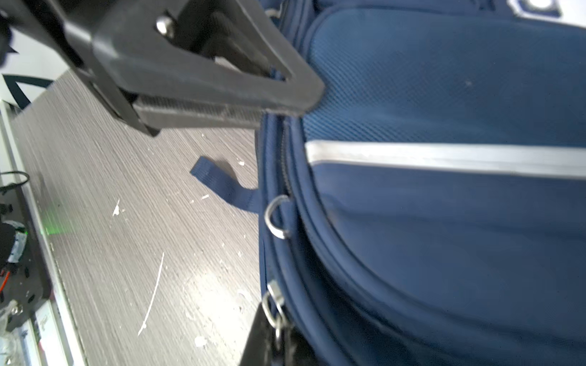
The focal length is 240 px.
4.4 centimetres — is the surface at (292, 157) closer than that to the camera? True or false?
=> False
Can you tell how far the surface at (4, 93) is from the camera, in cm?
=> 43.1
Which is further into the scene, the surface at (446, 3) or the surface at (182, 221)?
=> surface at (182, 221)
How much distance lies between the surface at (182, 221) and the surface at (446, 3), point to point, in cm?
=> 29.6
What's the depth of the surface at (18, 223) in this frame, in cm?
=> 31.6
